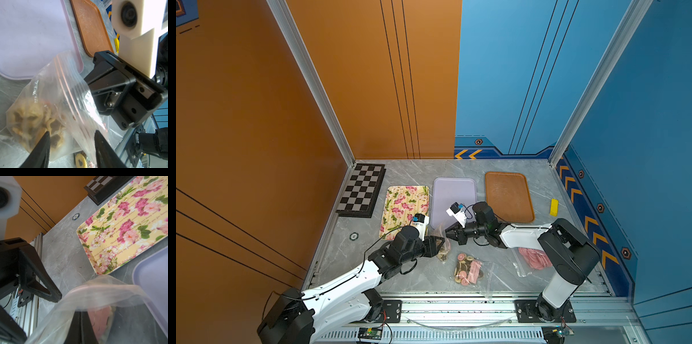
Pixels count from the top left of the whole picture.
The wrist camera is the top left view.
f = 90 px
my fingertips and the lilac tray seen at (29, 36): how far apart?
around 21.8cm
